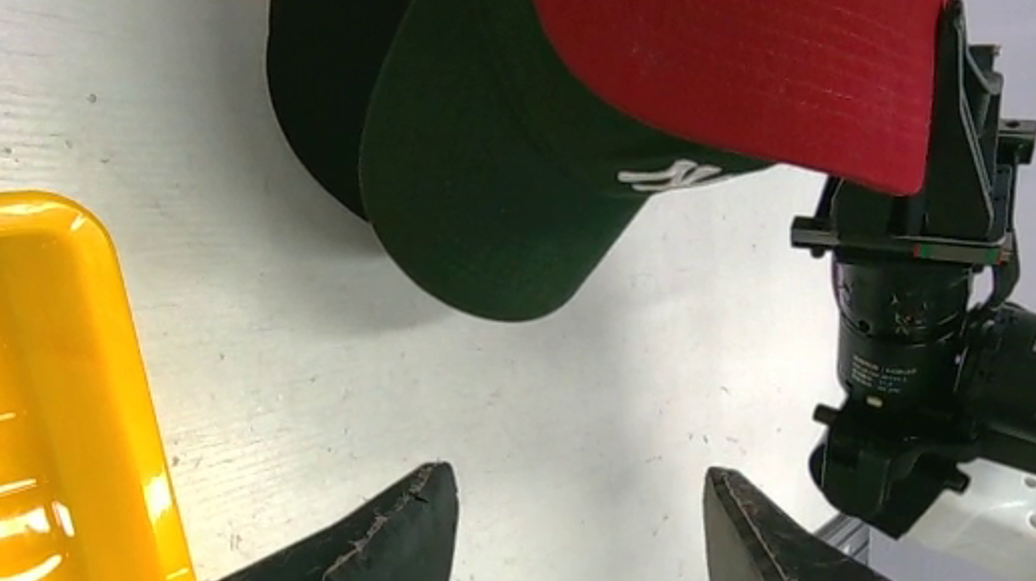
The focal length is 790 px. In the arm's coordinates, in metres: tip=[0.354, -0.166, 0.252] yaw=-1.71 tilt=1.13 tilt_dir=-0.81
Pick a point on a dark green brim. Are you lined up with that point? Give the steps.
Dark green brim: at (471, 209)
Where the gripper would land if lowered straight down: (103, 403)
Error right in the picture ≈ 0.087 m
Error up in the picture ≈ 0.071 m
Picture right, in the arm's axes = (cos(yaw), sin(yaw)) = (cos(-1.71), sin(-1.71)) = (-0.139, -0.990)
Picture up, in the arm's axes = (-sin(yaw), cos(yaw)) = (0.990, -0.139)
Move = error right · picture right + error up · picture up = 0.087 · (-0.139, -0.990) + 0.071 · (0.990, -0.139) = (0.058, -0.096) m
New position = tip + move = (0.354, -0.166) + (0.058, -0.096) = (0.412, -0.262) m
Distance to move = √(0.058² + (-0.096)²) = 0.112 m
Lined up (within 0.02 m)? 0.112 ≥ 0.02, so no
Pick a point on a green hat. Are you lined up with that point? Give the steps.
Green hat: at (503, 177)
Where the gripper would land if lowered straight down: (103, 403)
Error right in the picture ≈ 0.089 m
Error up in the picture ≈ 0.081 m
Picture right, in the arm's axes = (cos(yaw), sin(yaw)) = (cos(-1.71), sin(-1.71)) = (-0.139, -0.990)
Picture up, in the arm's axes = (-sin(yaw), cos(yaw)) = (0.990, -0.139)
Move = error right · picture right + error up · picture up = 0.089 · (-0.139, -0.990) + 0.081 · (0.990, -0.139) = (0.068, -0.099) m
New position = tip + move = (0.354, -0.166) + (0.068, -0.099) = (0.422, -0.265) m
Distance to move = √(0.068² + (-0.099)²) = 0.120 m
Lined up (within 0.02 m)? 0.120 ≥ 0.02, so no
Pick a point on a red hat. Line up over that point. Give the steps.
Red hat: at (762, 33)
Where the gripper would land if lowered straight down: (103, 403)
Error right in the picture ≈ 0.064 m
Error up in the picture ≈ 0.099 m
Picture right, in the arm's axes = (cos(yaw), sin(yaw)) = (cos(-1.71), sin(-1.71)) = (-0.139, -0.990)
Picture up, in the arm's axes = (-sin(yaw), cos(yaw)) = (0.990, -0.139)
Move = error right · picture right + error up · picture up = 0.064 · (-0.139, -0.990) + 0.099 · (0.990, -0.139) = (0.089, -0.077) m
New position = tip + move = (0.354, -0.166) + (0.089, -0.077) = (0.443, -0.243) m
Distance to move = √(0.089² + (-0.077)²) = 0.118 m
Lined up already (within 0.02 m)? 0.118 ≥ 0.02, so no
